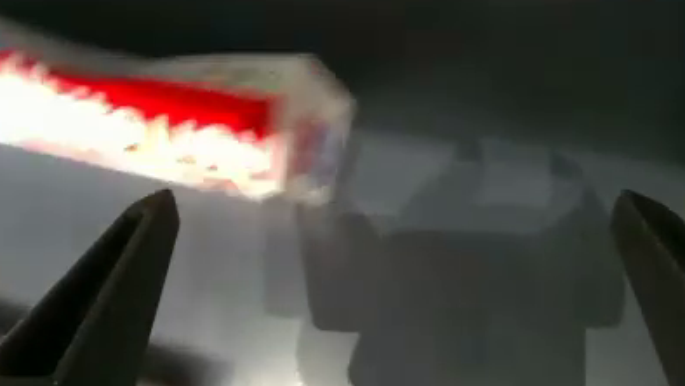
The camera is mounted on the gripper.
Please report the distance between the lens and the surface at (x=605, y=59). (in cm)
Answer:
approximately 18.1 cm
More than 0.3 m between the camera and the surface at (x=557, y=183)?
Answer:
no
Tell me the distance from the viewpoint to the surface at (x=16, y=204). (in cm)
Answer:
approximately 20.6 cm
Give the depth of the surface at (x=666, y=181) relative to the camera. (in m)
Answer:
approximately 0.171 m
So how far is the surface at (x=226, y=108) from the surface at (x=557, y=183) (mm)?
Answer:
approximately 104 mm
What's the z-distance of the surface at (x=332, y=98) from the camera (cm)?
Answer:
approximately 17.1 cm
